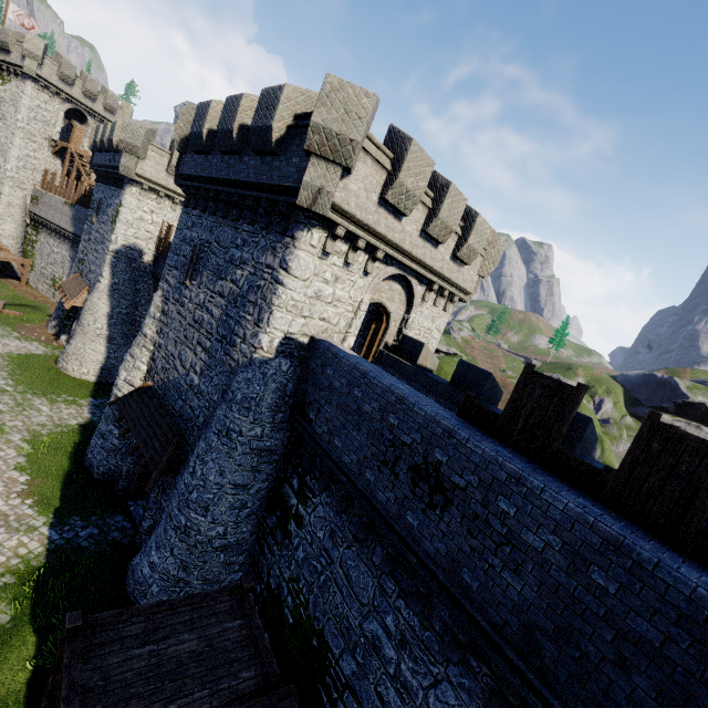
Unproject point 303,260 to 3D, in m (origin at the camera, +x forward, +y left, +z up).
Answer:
(10.54, 1.50, 2.78)

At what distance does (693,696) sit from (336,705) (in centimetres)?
767

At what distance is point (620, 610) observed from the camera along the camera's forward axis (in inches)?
182

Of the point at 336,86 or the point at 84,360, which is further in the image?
the point at 84,360

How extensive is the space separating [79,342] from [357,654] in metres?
26.2

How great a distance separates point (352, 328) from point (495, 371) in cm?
5403

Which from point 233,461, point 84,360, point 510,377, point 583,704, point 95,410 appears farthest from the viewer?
point 510,377

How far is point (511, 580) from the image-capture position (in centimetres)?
569

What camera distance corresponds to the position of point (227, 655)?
26.8ft

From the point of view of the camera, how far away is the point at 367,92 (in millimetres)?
8852

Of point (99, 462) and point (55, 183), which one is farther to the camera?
point (55, 183)

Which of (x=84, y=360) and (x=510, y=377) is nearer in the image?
(x=84, y=360)

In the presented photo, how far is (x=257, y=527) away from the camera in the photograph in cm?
1277

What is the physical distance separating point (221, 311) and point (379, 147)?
294 inches

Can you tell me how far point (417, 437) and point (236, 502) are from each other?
6.83 meters

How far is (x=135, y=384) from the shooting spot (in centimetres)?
1659

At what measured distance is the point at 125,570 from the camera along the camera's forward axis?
12516 mm

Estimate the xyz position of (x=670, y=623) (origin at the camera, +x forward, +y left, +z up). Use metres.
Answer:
(4.27, -3.82, -3.25)

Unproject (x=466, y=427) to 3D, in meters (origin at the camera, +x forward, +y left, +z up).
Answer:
(7.33, -2.32, -1.52)

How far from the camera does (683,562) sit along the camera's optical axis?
468 centimetres

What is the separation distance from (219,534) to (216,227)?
11051 mm

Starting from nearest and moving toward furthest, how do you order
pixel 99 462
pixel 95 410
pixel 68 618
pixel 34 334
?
pixel 68 618
pixel 99 462
pixel 95 410
pixel 34 334

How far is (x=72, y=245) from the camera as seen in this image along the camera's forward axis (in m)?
34.8
